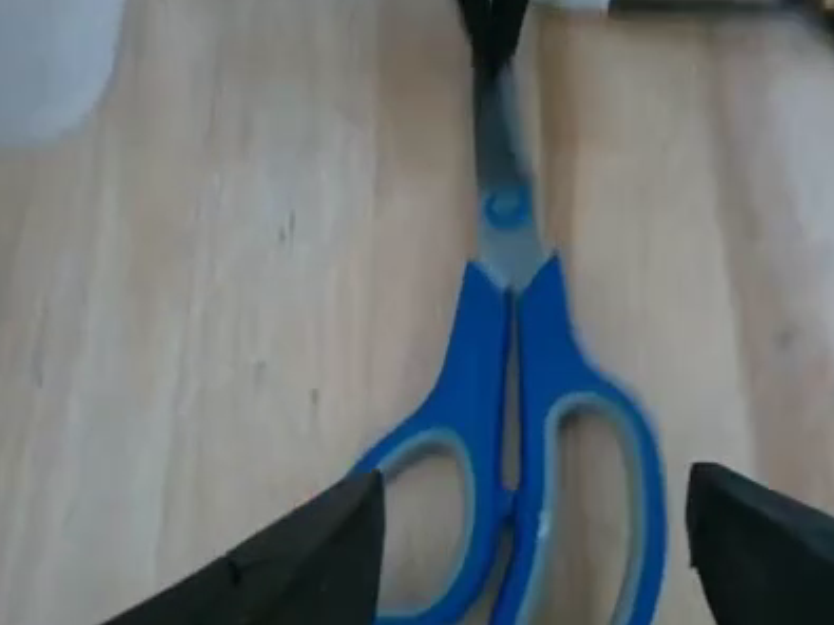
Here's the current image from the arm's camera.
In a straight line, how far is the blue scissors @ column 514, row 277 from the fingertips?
8 cm
